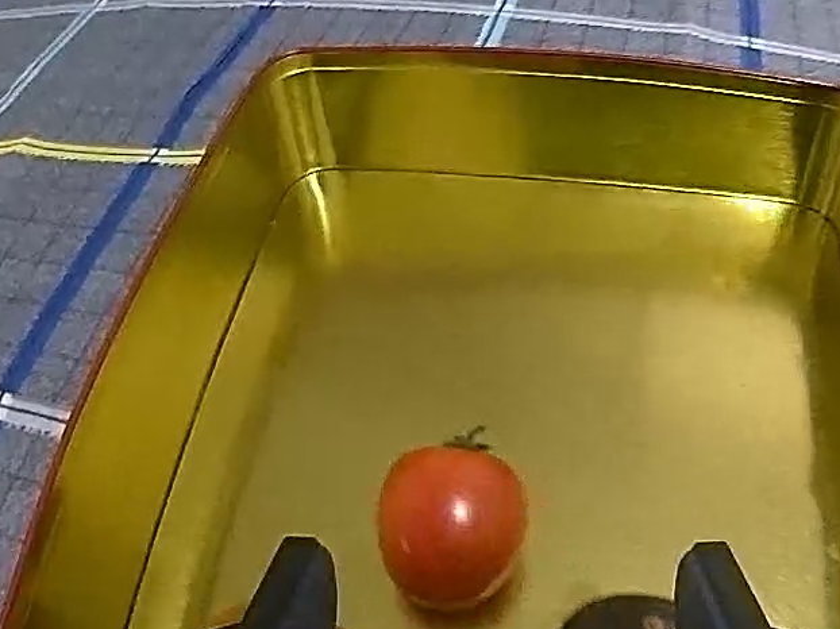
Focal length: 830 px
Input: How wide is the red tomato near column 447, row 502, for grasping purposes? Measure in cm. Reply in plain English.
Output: The estimated width of the red tomato near column 447, row 502 is 3.1 cm.
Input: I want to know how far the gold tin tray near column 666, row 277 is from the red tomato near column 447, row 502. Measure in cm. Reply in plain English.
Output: The estimated distance from the red tomato near column 447, row 502 to the gold tin tray near column 666, row 277 is 10.5 cm.
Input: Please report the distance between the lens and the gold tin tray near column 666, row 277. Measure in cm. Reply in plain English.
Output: In camera coordinates, the gold tin tray near column 666, row 277 has a depth of 23.3 cm.
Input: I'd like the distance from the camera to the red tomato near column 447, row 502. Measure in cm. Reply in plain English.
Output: The camera's distance to the red tomato near column 447, row 502 comes out to 16.1 cm.
